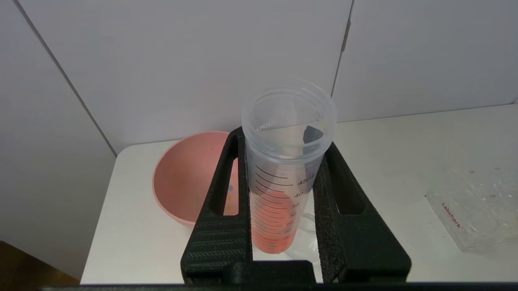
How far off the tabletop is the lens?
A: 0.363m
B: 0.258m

A

